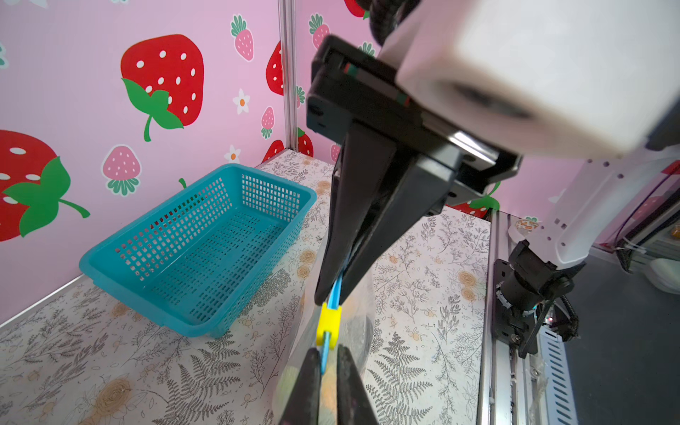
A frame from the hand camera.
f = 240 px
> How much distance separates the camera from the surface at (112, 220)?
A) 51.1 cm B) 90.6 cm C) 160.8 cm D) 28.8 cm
A
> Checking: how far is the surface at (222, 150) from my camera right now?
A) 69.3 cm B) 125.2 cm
A
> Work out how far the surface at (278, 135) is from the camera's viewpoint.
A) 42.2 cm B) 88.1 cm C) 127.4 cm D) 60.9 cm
B
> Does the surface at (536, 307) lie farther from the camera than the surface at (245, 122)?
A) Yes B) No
B
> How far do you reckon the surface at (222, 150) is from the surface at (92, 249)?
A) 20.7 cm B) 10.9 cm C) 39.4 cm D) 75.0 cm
C
